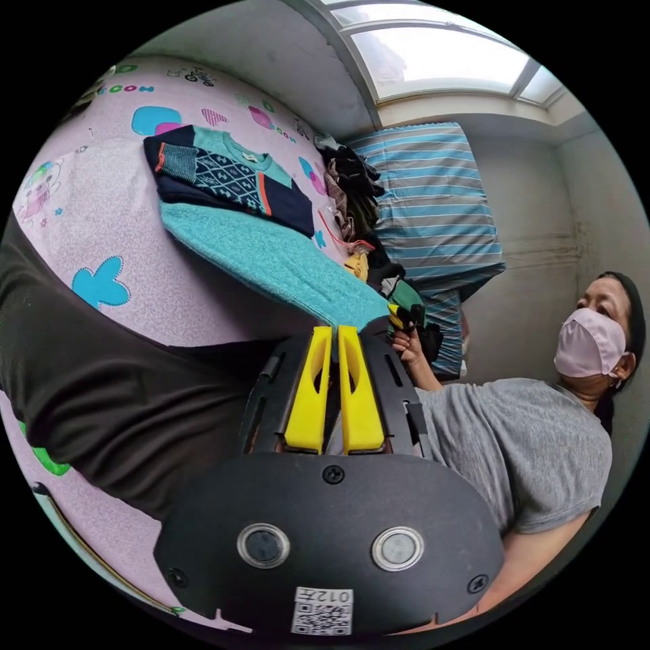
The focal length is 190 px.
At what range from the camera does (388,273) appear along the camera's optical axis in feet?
3.984

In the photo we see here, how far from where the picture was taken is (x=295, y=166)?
673 mm

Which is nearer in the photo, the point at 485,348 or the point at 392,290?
the point at 392,290

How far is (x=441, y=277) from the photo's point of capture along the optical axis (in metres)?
1.338

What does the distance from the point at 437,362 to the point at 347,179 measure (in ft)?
5.753

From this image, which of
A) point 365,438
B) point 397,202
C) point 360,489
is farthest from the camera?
point 397,202

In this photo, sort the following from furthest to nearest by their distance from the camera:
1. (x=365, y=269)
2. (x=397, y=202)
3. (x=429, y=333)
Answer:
(x=429, y=333) → (x=397, y=202) → (x=365, y=269)

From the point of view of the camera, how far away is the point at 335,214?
928 millimetres

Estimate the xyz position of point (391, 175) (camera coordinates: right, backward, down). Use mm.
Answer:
(497, -1118, -1166)

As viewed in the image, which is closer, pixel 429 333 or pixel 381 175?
pixel 381 175

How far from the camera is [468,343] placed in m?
1.873

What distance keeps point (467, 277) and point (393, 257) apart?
26.02 inches

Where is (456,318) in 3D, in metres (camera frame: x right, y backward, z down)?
(1.205, -1.509, -0.100)

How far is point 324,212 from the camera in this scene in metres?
0.857

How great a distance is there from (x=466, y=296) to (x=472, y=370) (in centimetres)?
125.7

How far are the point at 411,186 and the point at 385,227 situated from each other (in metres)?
0.391

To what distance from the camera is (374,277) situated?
1091 millimetres

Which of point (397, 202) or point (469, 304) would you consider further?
point (469, 304)

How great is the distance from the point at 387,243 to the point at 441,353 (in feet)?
3.802

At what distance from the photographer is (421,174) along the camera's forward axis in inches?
40.62

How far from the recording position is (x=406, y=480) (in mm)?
43

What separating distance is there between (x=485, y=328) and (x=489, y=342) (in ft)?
0.787

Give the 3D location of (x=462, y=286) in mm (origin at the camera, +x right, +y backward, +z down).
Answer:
(1168, -1361, -365)
